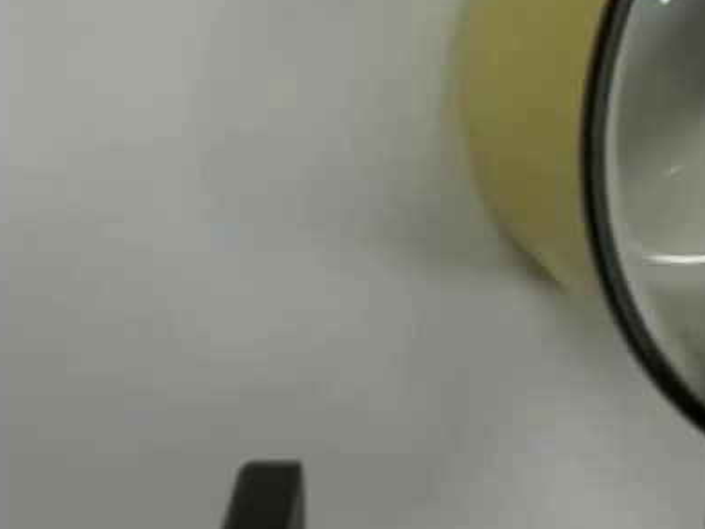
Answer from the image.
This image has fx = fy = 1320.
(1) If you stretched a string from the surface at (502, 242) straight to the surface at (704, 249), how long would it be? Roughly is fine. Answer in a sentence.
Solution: The 3D distance between the surface at (502, 242) and the surface at (704, 249) comes to 4 cm.
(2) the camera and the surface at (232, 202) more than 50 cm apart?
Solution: No.
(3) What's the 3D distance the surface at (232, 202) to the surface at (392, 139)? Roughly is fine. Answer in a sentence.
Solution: The 3D distance between the surface at (232, 202) and the surface at (392, 139) comes to 3 cm.
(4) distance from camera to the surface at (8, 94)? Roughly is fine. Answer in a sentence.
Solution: The surface at (8, 94) has a depth from the camera of 23 cm.
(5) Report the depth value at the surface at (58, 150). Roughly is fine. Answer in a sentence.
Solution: From the viewpoint of this photo, the surface at (58, 150) is 23 cm away.
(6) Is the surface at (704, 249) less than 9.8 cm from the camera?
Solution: No.
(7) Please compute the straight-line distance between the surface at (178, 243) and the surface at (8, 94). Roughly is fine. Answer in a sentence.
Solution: distance from the surface at (178, 243) to the surface at (8, 94) is roughly 4 cm
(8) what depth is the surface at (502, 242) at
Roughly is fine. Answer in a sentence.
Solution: The camera sees the surface at (502, 242) at a depth of 25 cm.
